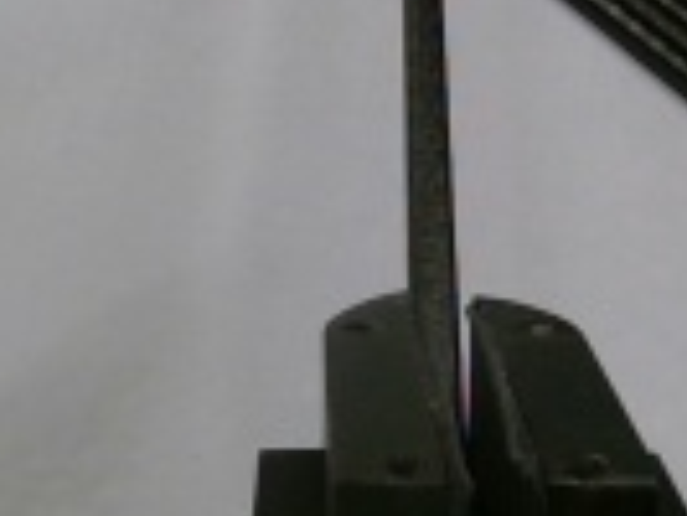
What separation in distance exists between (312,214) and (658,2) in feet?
0.265

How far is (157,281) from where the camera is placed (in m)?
0.165

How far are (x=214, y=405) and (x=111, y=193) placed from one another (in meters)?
0.038

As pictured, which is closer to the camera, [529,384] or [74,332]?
[529,384]

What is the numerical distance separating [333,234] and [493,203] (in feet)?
0.091

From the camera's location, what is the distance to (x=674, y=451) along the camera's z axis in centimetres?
16.7

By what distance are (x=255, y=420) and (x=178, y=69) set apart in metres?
0.062

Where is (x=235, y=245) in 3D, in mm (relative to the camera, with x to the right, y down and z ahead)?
(-16, -2, 171)

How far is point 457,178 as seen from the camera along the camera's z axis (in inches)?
7.26

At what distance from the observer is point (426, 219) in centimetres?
10.9

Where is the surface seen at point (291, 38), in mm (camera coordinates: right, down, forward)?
(-9, -37, 193)

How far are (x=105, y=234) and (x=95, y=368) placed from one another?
0.022 meters

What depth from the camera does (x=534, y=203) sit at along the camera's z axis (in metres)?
0.185

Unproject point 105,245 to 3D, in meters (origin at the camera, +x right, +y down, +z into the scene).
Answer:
(-0.035, -0.002, 0.167)

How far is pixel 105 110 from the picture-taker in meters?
0.179

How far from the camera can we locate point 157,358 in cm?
15.9

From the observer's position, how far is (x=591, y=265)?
18.1cm

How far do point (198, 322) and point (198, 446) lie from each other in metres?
0.019

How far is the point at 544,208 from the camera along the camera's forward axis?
0.185 metres

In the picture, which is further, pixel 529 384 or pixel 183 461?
pixel 183 461
